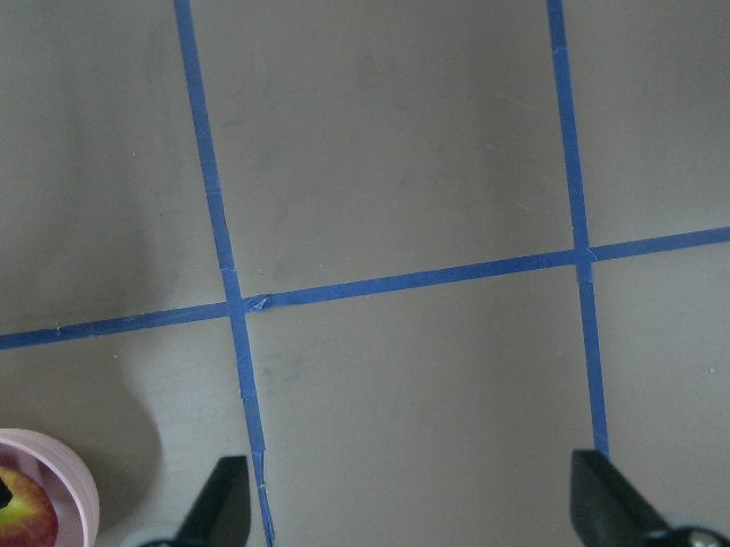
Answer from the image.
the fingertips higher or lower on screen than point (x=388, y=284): lower
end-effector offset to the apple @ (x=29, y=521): 21.3 centimetres to the left, 10.3 centimetres down, 13.8 centimetres forward
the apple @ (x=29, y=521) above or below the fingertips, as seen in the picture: below
